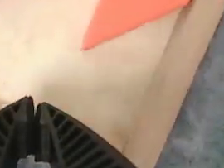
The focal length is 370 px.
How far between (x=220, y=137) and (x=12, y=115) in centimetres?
7.6

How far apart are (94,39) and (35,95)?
0.03 meters

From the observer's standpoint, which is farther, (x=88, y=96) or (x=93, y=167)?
(x=88, y=96)

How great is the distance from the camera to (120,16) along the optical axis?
0.394 feet

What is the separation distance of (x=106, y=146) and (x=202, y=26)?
5.0 cm

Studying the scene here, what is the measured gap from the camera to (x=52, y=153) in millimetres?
107

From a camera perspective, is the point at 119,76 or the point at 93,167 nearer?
the point at 93,167

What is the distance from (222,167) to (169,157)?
20 mm

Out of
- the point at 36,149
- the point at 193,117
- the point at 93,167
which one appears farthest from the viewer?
the point at 193,117

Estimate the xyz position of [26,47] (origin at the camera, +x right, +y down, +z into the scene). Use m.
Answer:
(-0.029, -0.012, 0.122)

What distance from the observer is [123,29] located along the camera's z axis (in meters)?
0.12

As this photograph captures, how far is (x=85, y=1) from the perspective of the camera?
0.399ft

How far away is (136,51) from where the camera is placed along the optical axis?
0.421 ft

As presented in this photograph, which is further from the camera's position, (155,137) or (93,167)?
(155,137)

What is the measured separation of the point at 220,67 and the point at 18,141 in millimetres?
74

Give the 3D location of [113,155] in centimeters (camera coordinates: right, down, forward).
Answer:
(0.0, 1.8, 10.0)

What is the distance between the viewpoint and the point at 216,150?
0.14 m

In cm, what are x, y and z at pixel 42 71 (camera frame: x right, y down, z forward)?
(-2.3, -0.4, 12.5)

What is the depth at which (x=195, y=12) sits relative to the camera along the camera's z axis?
121 mm

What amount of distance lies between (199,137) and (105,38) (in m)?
0.05

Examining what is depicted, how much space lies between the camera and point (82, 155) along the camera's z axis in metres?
0.10

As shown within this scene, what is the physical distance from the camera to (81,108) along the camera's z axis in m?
0.13

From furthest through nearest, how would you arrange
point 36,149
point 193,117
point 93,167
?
point 193,117
point 36,149
point 93,167
